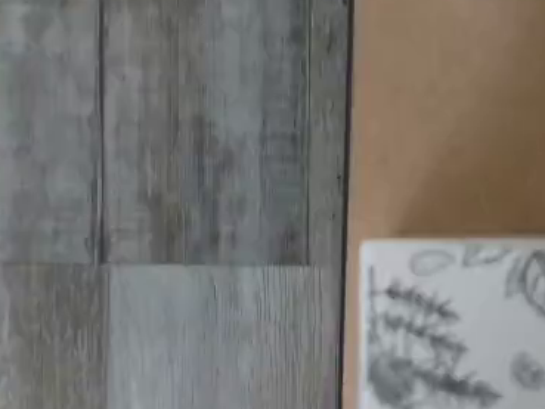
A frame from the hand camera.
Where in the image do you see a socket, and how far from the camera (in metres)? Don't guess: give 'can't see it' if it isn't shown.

can't see it

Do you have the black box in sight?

no

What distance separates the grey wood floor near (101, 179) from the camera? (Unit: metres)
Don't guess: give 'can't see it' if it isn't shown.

approx. 0.375 meters

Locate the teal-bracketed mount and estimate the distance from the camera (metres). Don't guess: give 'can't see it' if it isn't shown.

can't see it

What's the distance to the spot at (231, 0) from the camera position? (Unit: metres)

approx. 0.373 meters

